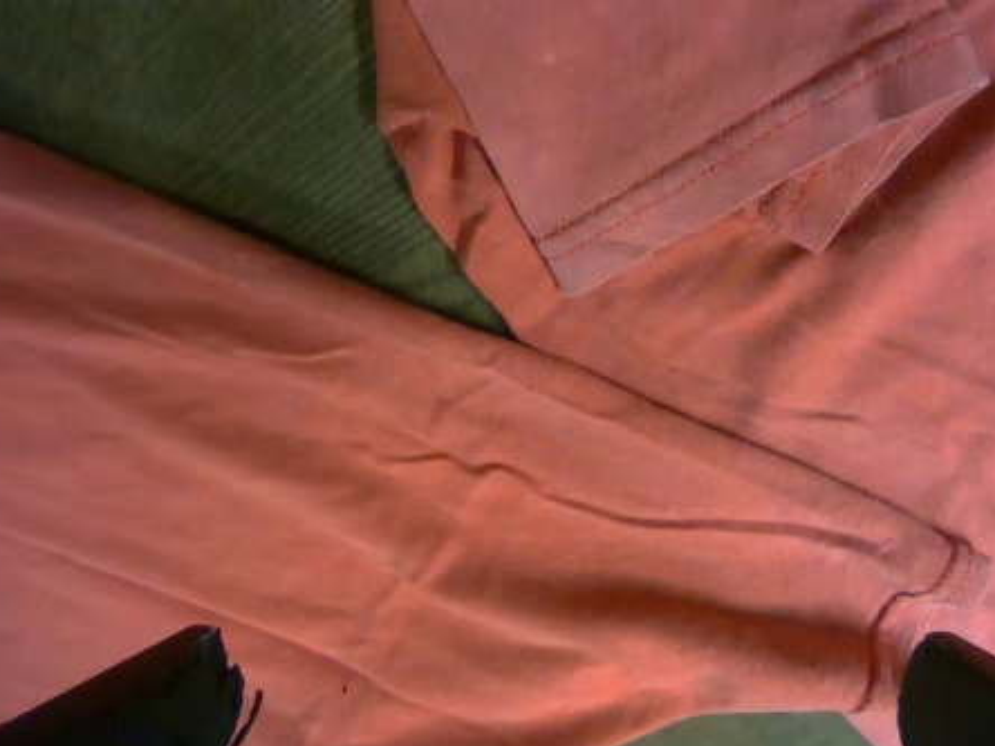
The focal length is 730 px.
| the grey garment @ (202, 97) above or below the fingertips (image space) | above |
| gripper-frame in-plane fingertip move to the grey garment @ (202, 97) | 0.094 m to the left, then 0.065 m up |
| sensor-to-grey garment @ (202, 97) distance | 0.185 m |
